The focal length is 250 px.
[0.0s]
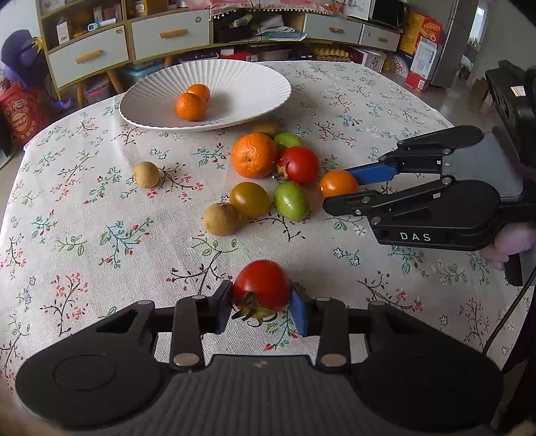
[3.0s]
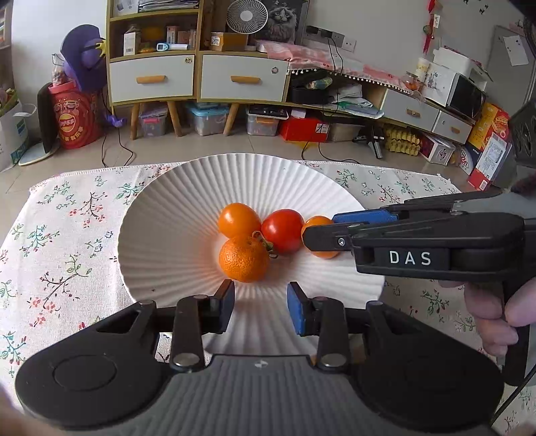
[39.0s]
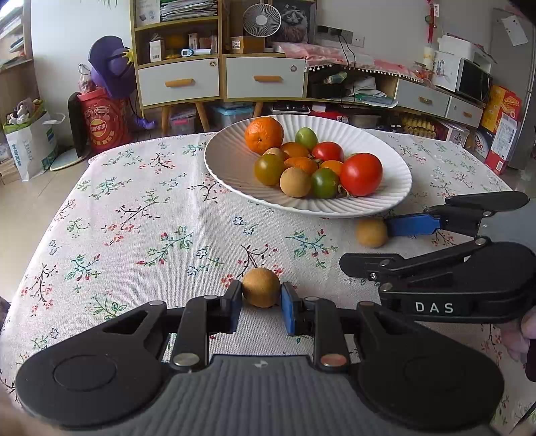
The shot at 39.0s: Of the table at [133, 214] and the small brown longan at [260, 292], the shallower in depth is the small brown longan.
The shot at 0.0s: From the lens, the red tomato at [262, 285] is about 0.13 metres away.
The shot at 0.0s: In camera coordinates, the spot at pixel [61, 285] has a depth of 0.15 metres.
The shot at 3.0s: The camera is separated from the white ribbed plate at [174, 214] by 0.21 metres.
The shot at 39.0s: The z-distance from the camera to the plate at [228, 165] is 0.23 metres.
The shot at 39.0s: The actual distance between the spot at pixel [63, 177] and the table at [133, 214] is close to 1.13 metres.
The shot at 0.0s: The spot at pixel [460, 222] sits 0.10 metres from the camera.
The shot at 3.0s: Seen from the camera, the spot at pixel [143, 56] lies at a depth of 0.72 metres.
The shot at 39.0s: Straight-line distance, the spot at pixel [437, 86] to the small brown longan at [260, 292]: 1.83 metres.
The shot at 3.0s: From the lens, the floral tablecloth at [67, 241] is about 0.20 metres away.
